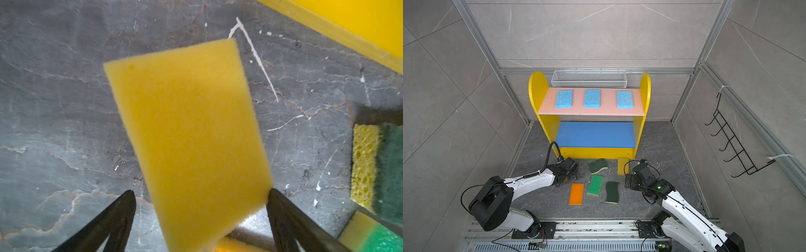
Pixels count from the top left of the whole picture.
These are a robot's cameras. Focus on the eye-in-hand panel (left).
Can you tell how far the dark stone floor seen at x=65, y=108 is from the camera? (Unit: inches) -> approximately 4.2 inches
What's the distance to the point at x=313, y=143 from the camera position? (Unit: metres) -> approximately 0.120 metres
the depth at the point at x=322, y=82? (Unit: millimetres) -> approximately 118 millimetres
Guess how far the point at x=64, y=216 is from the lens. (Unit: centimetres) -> approximately 10.9 centimetres
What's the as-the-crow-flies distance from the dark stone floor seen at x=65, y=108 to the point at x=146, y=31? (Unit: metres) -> approximately 0.081 metres
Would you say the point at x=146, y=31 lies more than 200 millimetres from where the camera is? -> no
